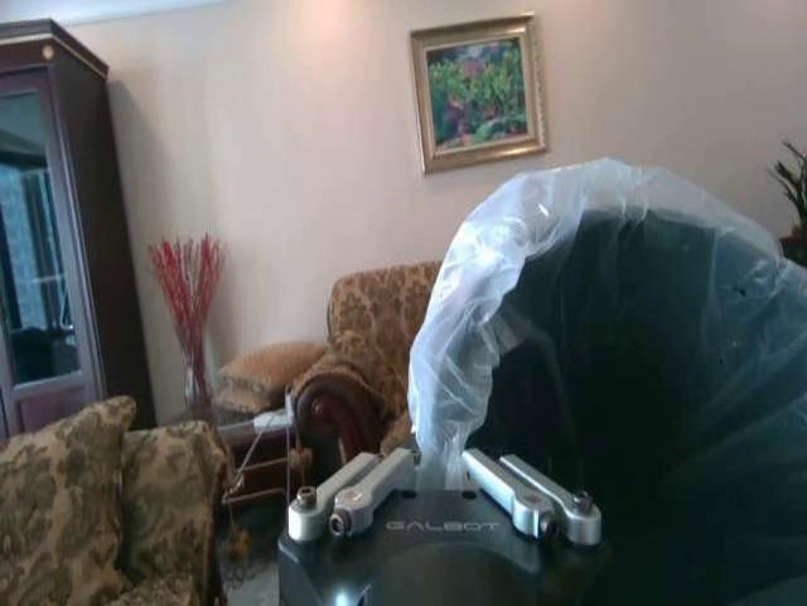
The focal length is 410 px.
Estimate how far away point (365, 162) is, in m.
2.597
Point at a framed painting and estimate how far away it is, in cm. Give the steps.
Pixel: (481, 114)
Endpoints: (417, 99), (539, 87)
Size in the image = √((539 − 417)² + (99 − 87)²) = 123 px
True size ≈ 79.0 cm
Distance = focal length × true size ÷ size in the image = 410 × 79.0 ÷ 123 = 263.3 cm
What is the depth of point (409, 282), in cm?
232.9
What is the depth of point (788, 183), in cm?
262.6
